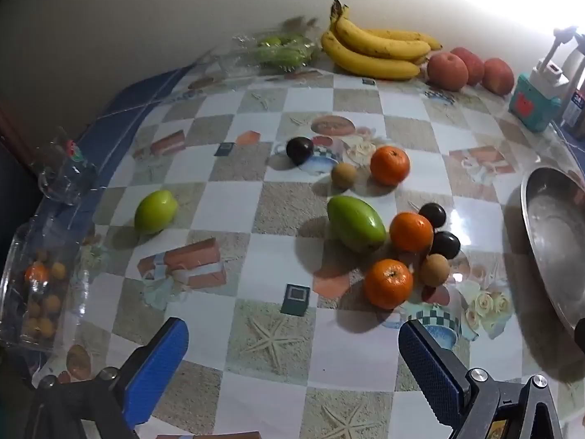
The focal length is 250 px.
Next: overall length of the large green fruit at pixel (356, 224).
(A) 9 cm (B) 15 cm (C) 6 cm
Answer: C
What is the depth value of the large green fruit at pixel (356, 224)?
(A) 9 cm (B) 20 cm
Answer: B
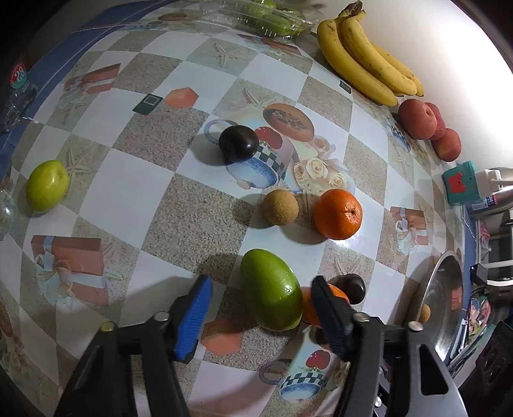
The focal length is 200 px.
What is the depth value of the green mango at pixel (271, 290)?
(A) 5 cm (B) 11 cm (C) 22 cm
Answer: B
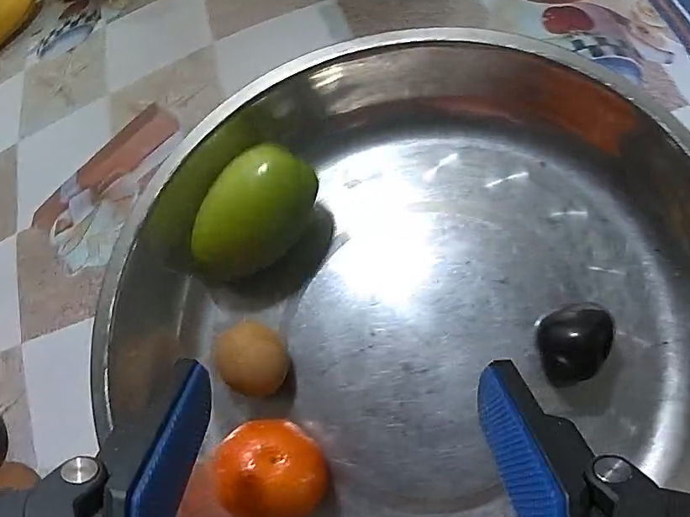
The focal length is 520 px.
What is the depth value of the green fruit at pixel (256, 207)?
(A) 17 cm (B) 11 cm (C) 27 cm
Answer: A
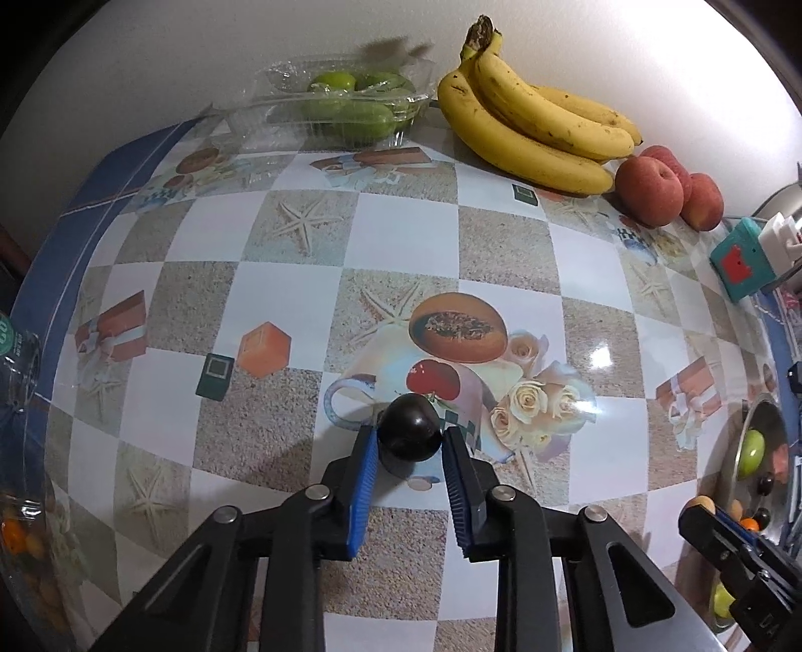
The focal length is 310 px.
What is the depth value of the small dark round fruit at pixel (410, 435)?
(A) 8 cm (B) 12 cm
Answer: B
